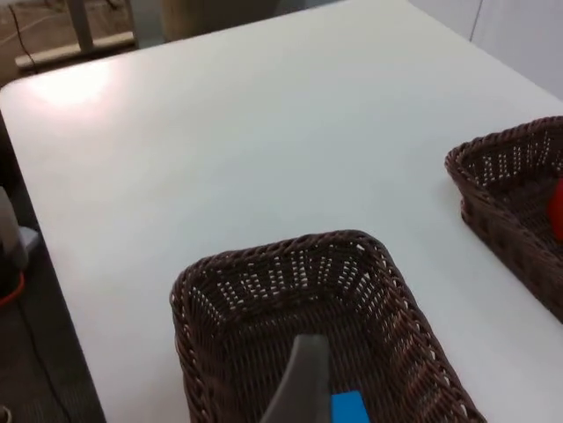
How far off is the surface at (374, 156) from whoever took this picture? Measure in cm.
66.2 cm.
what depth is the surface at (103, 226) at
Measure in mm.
571 mm.
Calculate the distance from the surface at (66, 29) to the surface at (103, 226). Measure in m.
2.174 m.
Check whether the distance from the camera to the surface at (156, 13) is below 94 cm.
No.
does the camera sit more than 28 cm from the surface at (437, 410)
Yes.
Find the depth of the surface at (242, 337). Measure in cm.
47.4 cm.
